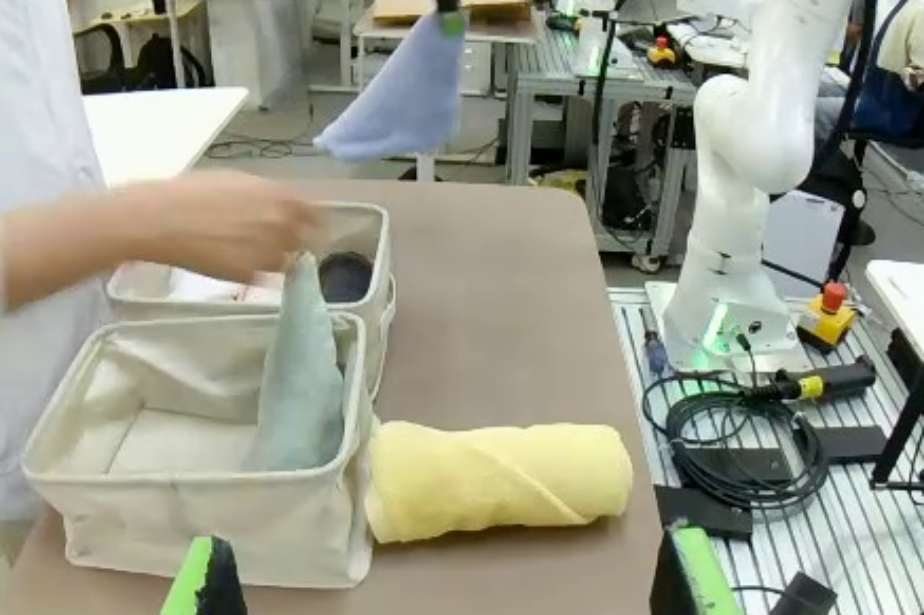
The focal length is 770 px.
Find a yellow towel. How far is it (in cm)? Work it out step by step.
Position in the image: (565, 474)
Edge pixels: (373, 482), (631, 482)
Apparent span = 631 - 373 = 258 px
Real span ≈ 22.3 cm
Distance = focal length * real span / apparent span = 770 * 22.3 / 258 = 66.6 cm
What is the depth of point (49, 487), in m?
0.559
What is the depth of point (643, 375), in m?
1.087
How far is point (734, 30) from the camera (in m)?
2.525
